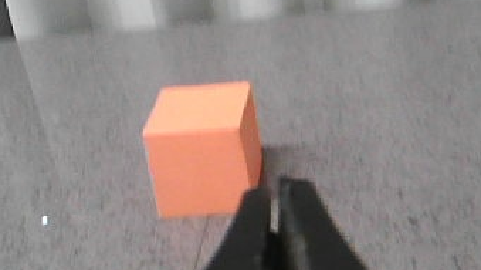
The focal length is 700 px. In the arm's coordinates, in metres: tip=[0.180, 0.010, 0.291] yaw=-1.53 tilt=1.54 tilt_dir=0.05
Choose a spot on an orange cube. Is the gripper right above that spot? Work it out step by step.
Orange cube: at (202, 149)
Going straight down, the gripper lands: below the image
Error right in the image ~ -0.062 m
Error up in the image ~ 0.268 m
Image right, in the arm's axes = (cos(yaw), sin(yaw)) = (cos(-1.53), sin(-1.53)) = (0.041, -0.999)
Image up, in the arm's axes = (-sin(yaw), cos(yaw)) = (0.999, 0.041)
Move = error right * image right + error up * image up = -0.062 * (0.041, -0.999) + 0.268 * (0.999, 0.041) = (0.265, 0.073) m
Goal = tip + move = (0.180, 0.010) + (0.265, 0.073) = (0.445, 0.083) m
Distance to move = sqrt(0.265**2 + 0.073**2) = 0.275 m
Lined up (within 0.02 m)? 0.275 >= 0.02, so no
